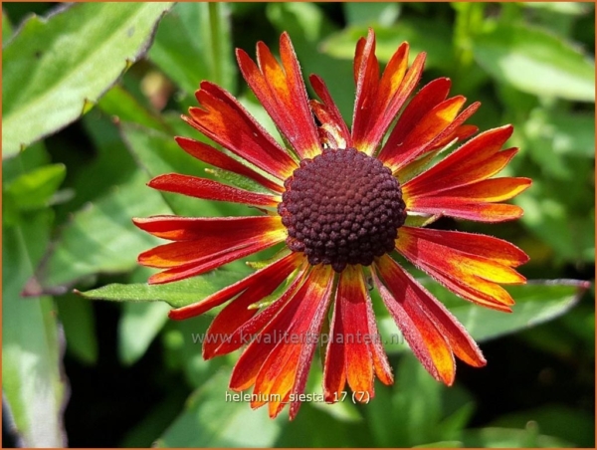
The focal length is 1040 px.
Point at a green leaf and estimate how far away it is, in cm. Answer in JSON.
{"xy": [497, 322], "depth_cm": 16.6}
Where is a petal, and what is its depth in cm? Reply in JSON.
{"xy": [314, 328], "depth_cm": 13.7}
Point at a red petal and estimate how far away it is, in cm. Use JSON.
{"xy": [287, 343], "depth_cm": 13.6}
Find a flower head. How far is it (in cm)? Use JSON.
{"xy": [340, 224], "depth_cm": 14.1}
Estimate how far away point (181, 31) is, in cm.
18.6
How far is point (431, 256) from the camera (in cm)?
14.2
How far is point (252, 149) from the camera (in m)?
0.146
